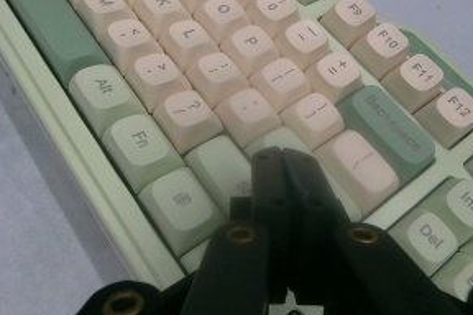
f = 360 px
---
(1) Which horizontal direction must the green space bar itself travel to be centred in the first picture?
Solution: Right
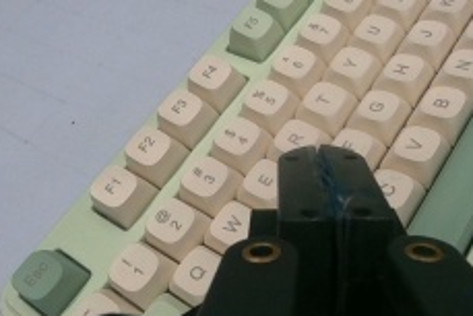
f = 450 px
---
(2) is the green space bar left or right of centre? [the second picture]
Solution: Right
